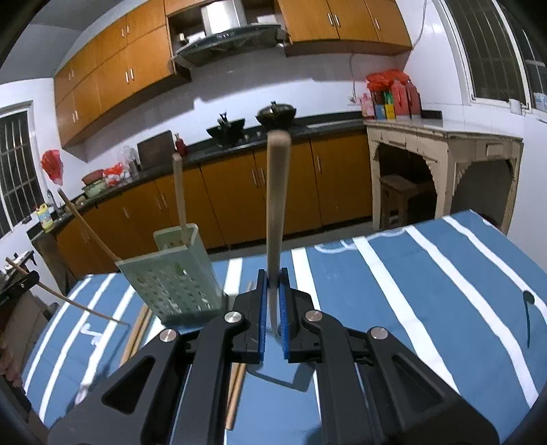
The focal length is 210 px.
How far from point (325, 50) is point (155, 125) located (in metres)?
1.739

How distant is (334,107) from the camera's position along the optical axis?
167.4 centimetres

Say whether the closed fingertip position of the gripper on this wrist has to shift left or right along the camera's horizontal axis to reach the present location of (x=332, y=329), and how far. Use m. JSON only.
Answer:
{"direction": "right", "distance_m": 0.020}

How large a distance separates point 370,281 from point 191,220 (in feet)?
4.754

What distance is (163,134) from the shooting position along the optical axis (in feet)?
5.594

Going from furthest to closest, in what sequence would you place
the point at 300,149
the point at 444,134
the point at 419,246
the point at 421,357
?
the point at 300,149 > the point at 444,134 > the point at 419,246 > the point at 421,357

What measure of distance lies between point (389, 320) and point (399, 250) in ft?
0.549

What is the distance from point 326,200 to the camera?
4.870 ft

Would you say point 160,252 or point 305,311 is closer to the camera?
point 305,311

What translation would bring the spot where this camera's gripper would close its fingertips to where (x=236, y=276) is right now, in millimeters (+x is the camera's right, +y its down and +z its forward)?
(-73, 67, 267)

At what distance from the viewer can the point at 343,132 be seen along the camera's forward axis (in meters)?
1.262

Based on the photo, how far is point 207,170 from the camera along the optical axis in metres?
1.362

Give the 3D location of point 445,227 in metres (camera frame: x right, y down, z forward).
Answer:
(0.403, 0.012, 0.371)

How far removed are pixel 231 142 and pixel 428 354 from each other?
5.326 ft

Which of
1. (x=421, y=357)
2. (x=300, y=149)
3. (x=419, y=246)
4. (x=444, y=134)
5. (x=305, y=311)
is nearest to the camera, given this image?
(x=305, y=311)

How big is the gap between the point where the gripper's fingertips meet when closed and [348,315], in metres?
0.197

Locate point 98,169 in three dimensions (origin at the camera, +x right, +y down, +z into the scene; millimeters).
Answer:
(-2078, -630, 1820)

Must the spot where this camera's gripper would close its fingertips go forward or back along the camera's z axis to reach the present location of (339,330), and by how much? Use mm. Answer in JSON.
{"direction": "back", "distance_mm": 63}

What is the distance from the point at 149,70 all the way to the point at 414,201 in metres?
2.239

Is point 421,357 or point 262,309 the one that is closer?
point 262,309

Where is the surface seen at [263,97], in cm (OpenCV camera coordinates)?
(-8.3, -110.0, 163.4)

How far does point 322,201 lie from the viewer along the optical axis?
4.890 feet

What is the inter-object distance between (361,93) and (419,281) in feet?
6.407

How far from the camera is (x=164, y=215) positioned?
1.495 meters

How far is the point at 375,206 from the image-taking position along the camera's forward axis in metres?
1.413

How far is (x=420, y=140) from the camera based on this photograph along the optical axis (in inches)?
26.63

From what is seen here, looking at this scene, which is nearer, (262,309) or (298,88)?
(262,309)
